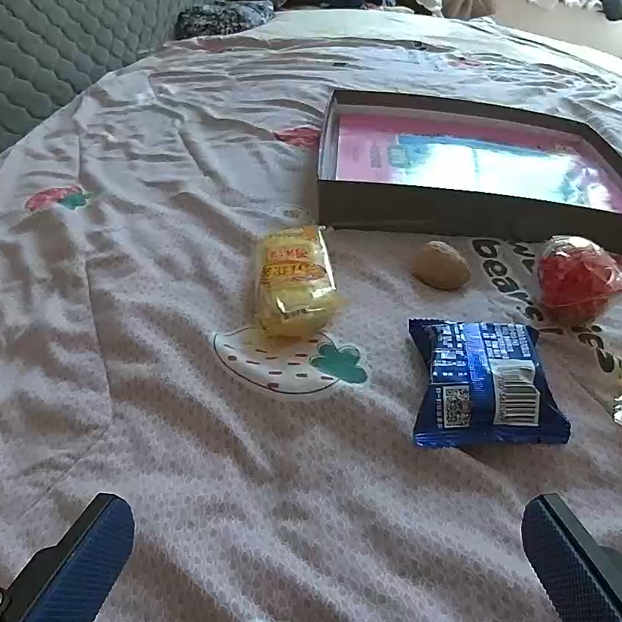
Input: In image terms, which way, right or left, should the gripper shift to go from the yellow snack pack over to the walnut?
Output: right
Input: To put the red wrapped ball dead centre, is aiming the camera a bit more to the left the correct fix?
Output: no
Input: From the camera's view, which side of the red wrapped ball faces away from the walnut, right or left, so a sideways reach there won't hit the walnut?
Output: right
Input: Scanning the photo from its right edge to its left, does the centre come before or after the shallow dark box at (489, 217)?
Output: after
